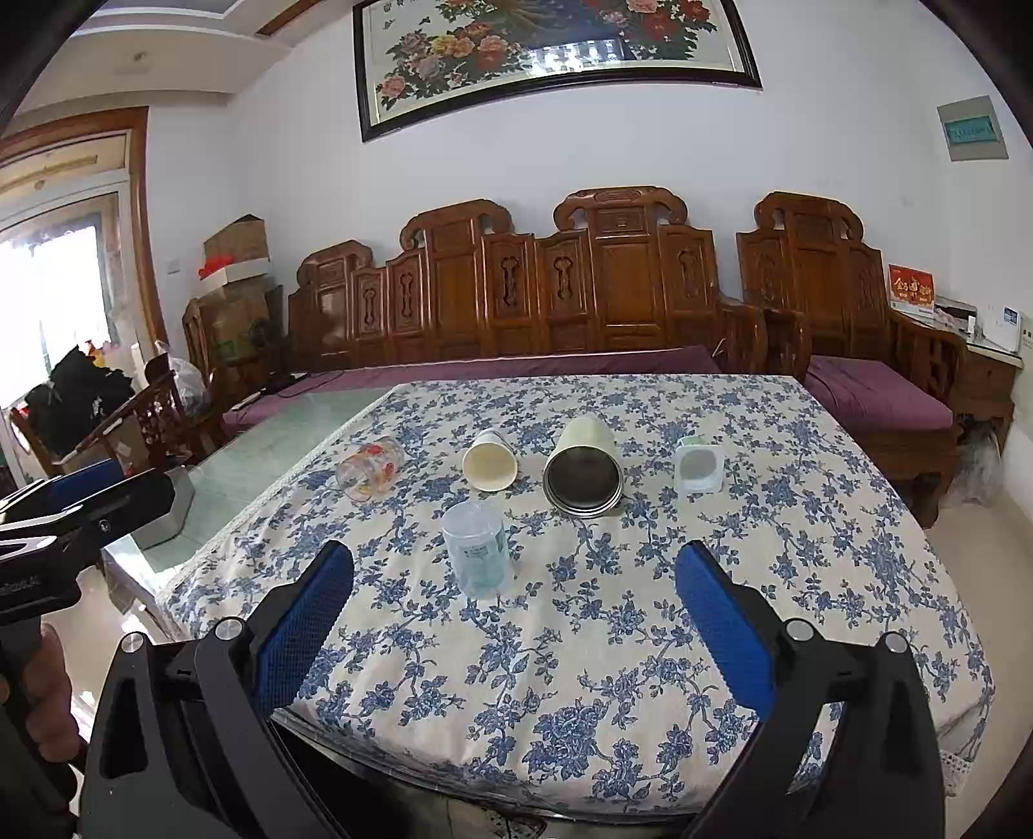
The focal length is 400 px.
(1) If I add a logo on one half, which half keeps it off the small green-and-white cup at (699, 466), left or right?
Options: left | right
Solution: left
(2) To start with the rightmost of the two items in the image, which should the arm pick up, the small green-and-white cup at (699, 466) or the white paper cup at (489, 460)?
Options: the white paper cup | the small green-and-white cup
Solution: the small green-and-white cup
